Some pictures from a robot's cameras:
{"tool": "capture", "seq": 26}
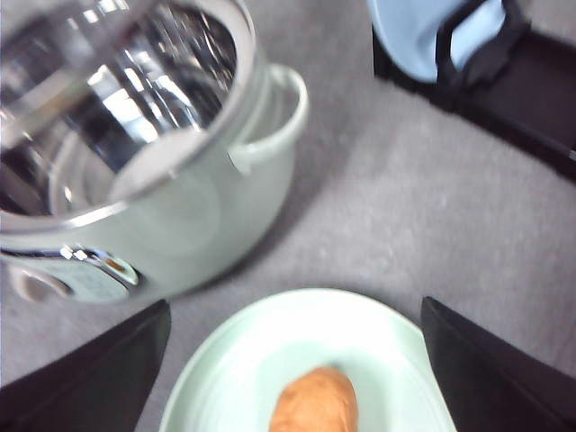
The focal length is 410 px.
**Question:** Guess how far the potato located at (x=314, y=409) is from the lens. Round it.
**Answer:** 22 cm.

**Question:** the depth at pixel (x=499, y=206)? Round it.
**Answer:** 32 cm.

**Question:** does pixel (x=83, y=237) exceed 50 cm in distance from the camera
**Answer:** No.

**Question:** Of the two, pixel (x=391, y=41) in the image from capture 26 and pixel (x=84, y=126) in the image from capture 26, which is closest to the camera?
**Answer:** Pixel (x=391, y=41) in the image from capture 26.

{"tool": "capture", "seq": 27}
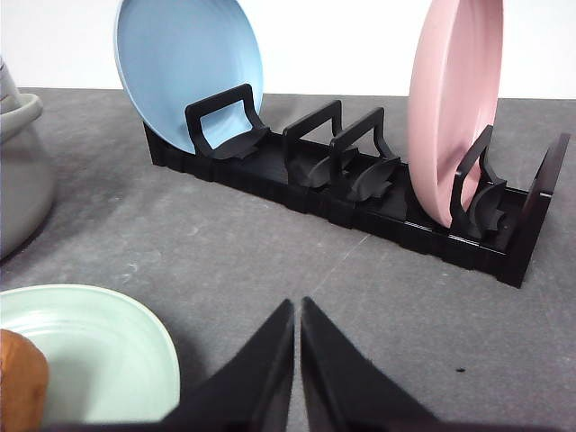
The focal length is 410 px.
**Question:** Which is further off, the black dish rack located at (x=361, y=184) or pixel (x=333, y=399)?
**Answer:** The black dish rack located at (x=361, y=184).

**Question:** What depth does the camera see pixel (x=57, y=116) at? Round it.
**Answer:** 64 cm.

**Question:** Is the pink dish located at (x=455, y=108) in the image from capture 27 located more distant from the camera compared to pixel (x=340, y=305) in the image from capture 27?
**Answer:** Yes.

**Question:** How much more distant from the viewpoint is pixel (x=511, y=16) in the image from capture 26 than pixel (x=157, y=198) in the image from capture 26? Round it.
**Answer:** 15 cm.

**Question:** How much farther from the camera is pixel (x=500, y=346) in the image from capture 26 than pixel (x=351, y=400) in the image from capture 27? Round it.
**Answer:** 2 cm.

